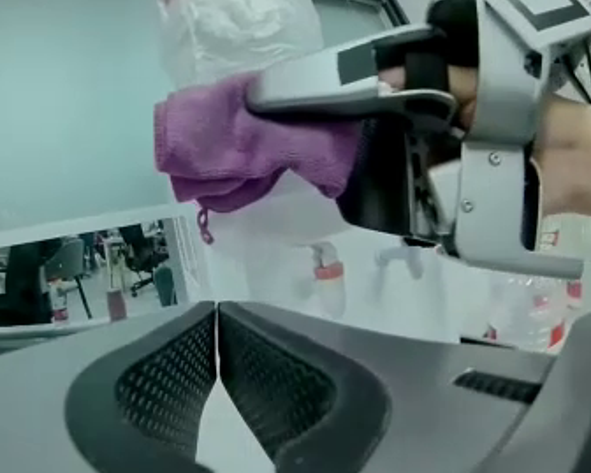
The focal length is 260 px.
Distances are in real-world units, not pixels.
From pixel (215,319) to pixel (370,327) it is 25 cm.
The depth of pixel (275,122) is 14 cm.
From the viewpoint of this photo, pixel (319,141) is 13 cm away.
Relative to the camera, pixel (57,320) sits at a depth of 82 cm.
